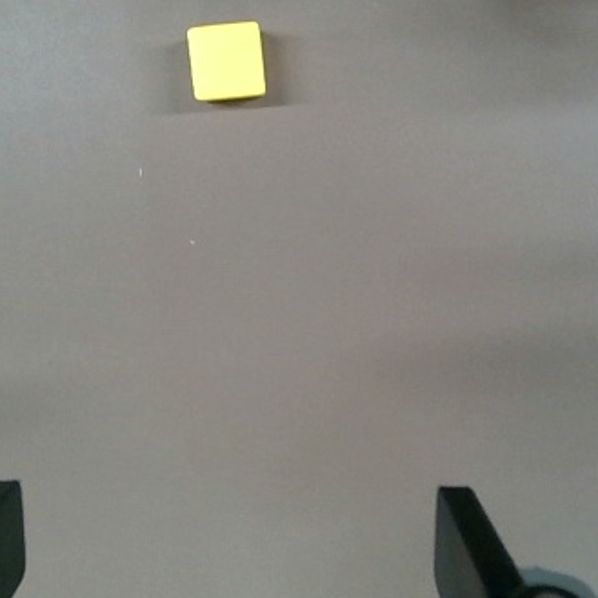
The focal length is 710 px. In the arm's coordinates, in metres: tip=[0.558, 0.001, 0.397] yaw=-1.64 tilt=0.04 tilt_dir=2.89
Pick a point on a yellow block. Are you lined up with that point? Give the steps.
Yellow block: at (228, 68)
Where the gripper would land: (267, 247)
Offset right in the image ≈ -0.024 m
Offset up in the image ≈ 0.135 m
Image right, in the arm's axes = (cos(yaw), sin(yaw)) = (cos(-1.64), sin(-1.64)) = (-0.069, -0.998)
Image up, in the arm's axes = (-sin(yaw), cos(yaw)) = (0.998, -0.069)
Move = offset right × image right + offset up × image up = -0.024 × (-0.069, -0.998) + 0.135 × (0.998, -0.069) = (0.136, 0.015) m
Target = tip + move = (0.558, 0.001) + (0.136, 0.015) = (0.694, 0.016) m
Length of the move = √(0.136² + 0.015²) = 0.137 m
Lined up (within 0.02 m)? 0.137 ≥ 0.02, so no
